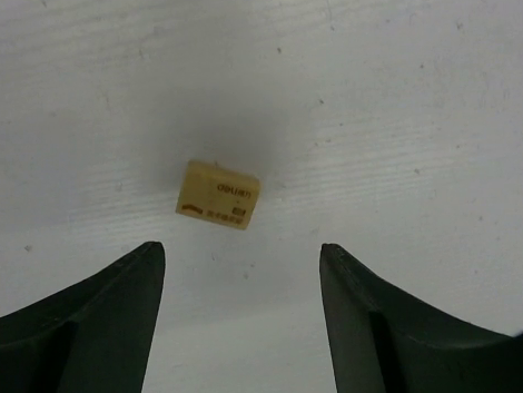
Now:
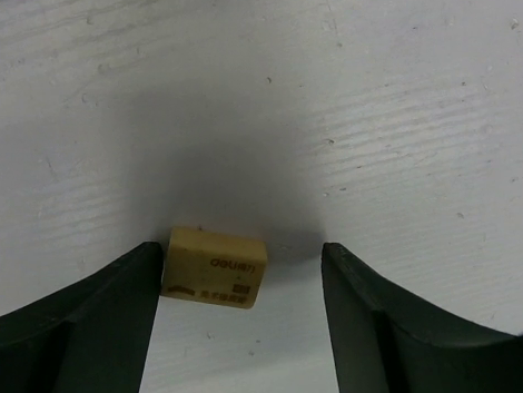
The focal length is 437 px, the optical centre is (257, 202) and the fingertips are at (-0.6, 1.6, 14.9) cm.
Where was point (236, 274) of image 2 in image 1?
[236, 198]
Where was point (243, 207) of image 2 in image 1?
[247, 149]
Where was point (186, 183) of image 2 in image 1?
[205, 126]
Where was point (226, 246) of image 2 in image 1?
[230, 175]
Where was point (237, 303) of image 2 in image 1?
[235, 224]
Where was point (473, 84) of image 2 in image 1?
[429, 67]
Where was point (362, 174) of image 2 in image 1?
[344, 130]
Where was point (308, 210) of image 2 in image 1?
[298, 155]
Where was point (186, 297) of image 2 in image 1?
[195, 215]
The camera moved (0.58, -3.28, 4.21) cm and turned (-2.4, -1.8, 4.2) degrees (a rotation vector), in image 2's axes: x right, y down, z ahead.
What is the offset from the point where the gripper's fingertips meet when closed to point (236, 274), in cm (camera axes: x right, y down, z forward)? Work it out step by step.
Same point in image 1: (236, 198)
Lens distortion: small
With the camera's turn undone = (236, 198) rotated by (2.4, 1.8, -4.2) degrees = (249, 181)
Disparity in y = 181 − 274 = -93 px
Pixels from centre = 181 − 202 = -21 px
Depth = (focal length × move down − pixels from centre × move ahead) / disparity = (437 × (-3.28) − (-21) × 4.21) / (-93) = (-1433.36 − (-88.41)) / (-93) = -1344.95 / (-93) = 14.5 cm
Right of the camera = (x − centre x) × depth / focal length = (236 − 257) × 14.5 / 437 = -0.7 cm
Down from the camera = (y − centre y) × depth / focal length = (274 − 202) × 14.5 / 437 = 2.4 cm
Offset = (right, down, depth) − fingertips = (-0.7, 2.4, 14.5) − (-0.6, 1.6, 14.9) = (-0.1, 0.8, -0.4) cm
Between the fingers? yes
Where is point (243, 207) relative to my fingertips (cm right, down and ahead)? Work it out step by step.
Same point in image 1: (247, 149)
Lens distortion: small
With the camera's turn undone = (247, 149) rotated by (2.4, 1.8, -4.2) degrees = (256, 131)
Disparity in y = 131 − 207 = -76 px
Pixels from centre = 131 − 202 = -71 px
Depth = (focal length × move down − pixels from centre × move ahead) / disparity = (437 × (-3.28) − (-71) × 4.21) / (-76) = (-1433.36 − (-298.91)) / (-76) = -1134.45 / (-76) = 14.9 cm
Right of the camera = (x − centre x) × depth / focal length = (243 − 257) × 14.9 / 437 = -0.5 cm
Down from the camera = (y − centre y) × depth / focal length = (207 − 202) × 14.9 / 437 = 0.2 cm
Offset = (right, down, depth) − fingertips = (-0.5, 0.2, 14.9) − (-0.6, 1.6, 14.9) = (0.1, -1.4, 0.0) cm
Between the fingers? maybe
